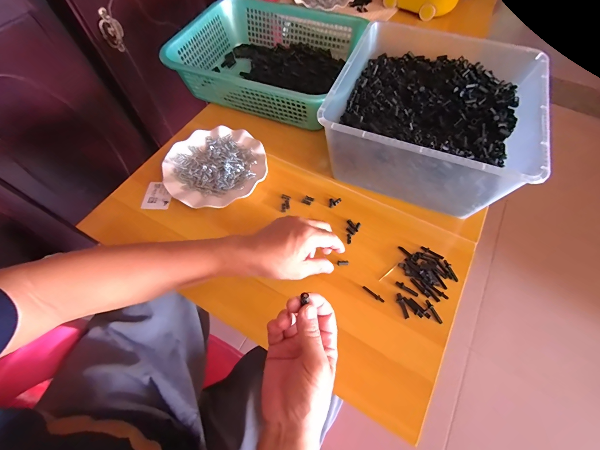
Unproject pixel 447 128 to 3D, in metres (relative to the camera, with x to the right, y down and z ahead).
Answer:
(0.253, -0.165, 0.477)

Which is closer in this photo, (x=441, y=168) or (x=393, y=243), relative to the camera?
(x=441, y=168)

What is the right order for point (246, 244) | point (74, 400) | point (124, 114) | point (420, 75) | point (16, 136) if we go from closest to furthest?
1. point (246, 244)
2. point (74, 400)
3. point (420, 75)
4. point (16, 136)
5. point (124, 114)

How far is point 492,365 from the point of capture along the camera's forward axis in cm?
101.0

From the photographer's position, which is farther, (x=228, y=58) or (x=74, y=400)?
(x=228, y=58)

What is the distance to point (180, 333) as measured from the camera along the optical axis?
0.478 m

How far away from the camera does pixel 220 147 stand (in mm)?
532

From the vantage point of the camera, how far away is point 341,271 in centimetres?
42.5

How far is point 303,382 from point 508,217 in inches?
51.39

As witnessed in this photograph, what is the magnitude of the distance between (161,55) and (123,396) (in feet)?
1.979

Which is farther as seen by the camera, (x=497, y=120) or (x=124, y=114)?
(x=124, y=114)

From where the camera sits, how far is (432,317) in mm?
389

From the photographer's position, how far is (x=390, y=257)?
17.10 inches

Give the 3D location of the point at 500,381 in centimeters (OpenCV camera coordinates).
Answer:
(70.4, 54.9, 97.4)

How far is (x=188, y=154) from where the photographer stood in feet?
1.761

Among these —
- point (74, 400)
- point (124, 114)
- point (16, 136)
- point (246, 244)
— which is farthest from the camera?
point (124, 114)

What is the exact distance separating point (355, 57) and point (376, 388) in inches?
19.82

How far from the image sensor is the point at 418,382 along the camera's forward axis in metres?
0.355

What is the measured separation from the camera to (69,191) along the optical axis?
2.776ft

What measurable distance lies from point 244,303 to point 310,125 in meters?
0.363

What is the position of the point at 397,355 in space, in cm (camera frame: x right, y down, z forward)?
(13.1, 17.5, 37.4)

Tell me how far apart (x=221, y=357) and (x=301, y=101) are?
1.735 ft

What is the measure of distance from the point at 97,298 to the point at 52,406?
0.241 meters
